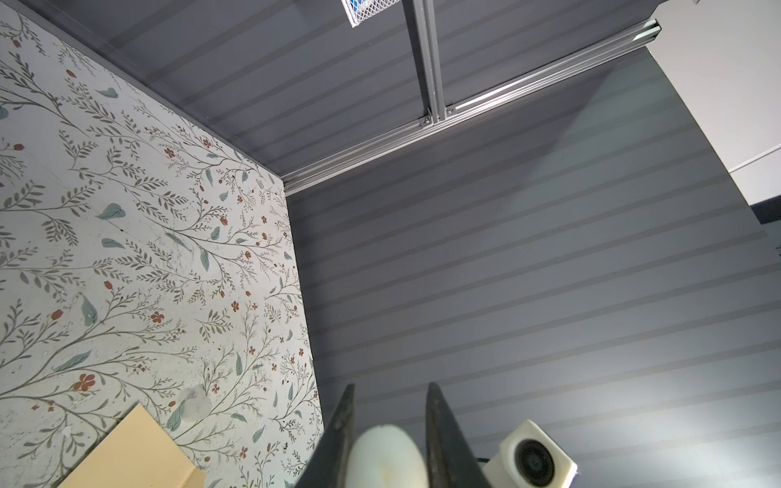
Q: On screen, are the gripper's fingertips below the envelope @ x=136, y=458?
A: no
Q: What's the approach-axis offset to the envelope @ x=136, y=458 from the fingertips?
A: 10.7 centimeters
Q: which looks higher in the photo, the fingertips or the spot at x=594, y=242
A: the spot at x=594, y=242
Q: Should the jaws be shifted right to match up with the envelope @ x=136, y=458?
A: no
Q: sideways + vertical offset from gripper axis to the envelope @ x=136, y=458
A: left: 27.0 centimeters, then down: 23.5 centimeters
